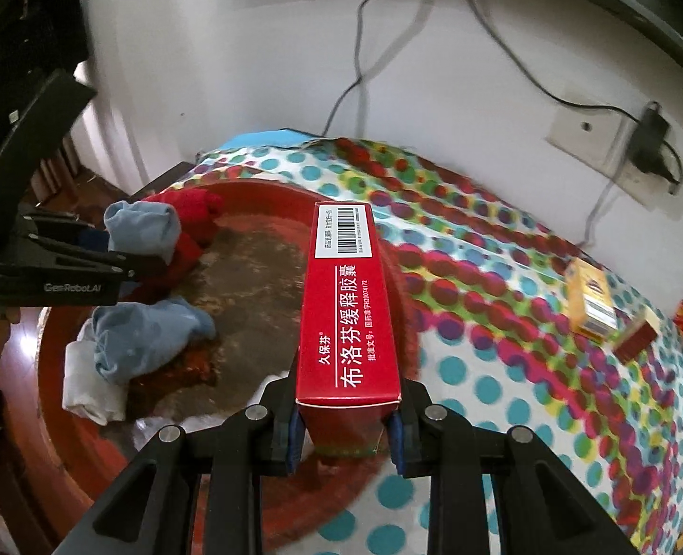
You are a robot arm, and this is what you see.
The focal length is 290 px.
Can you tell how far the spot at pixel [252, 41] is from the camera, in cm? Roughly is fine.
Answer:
Approx. 35 cm
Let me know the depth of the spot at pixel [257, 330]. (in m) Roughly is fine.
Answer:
Approx. 0.22 m
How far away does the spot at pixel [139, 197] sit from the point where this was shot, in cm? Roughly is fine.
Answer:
Approx. 57 cm
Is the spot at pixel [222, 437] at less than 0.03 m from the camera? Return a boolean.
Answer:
False
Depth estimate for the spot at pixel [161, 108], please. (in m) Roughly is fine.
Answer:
Approx. 0.59 m
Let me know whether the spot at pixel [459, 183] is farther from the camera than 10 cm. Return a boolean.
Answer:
True
